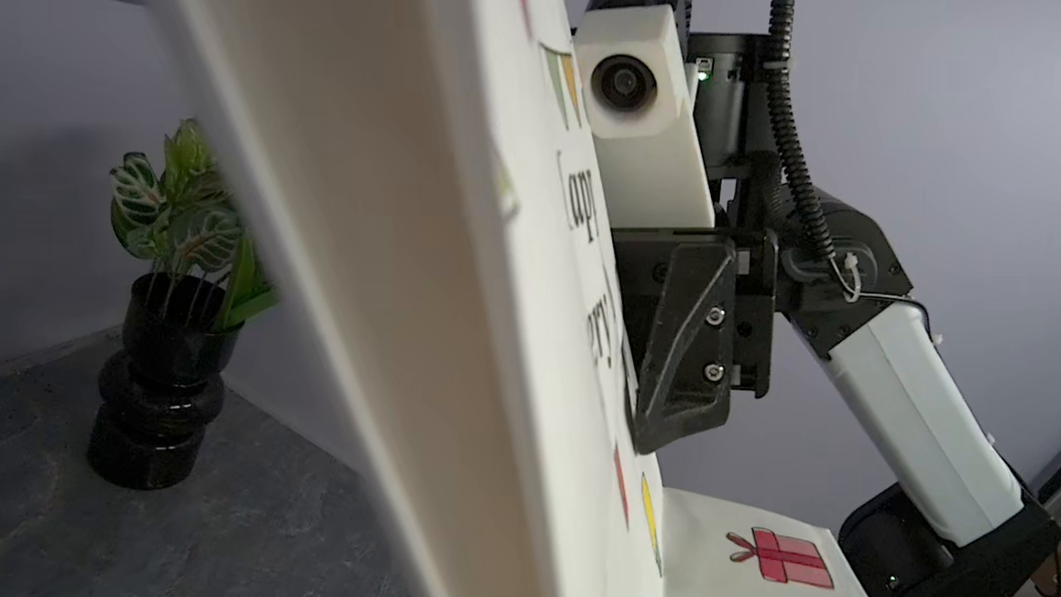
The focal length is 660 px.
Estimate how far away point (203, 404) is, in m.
0.63
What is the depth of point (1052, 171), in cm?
64.9
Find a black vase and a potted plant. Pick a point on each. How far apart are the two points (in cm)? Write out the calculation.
Black vase: at (159, 380), depth ≈ 59.4 cm
Potted plant: at (204, 287), depth ≈ 60.5 cm
Offset in the image plane ≈ 8.8 cm
Depth offset = 60.5 − 59.4 = 1.1 cm
Distance = √(offset in the image plane² + depth offset²) = √(8.8² + 1.1²) = 8.9 cm
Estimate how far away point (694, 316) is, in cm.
21.1
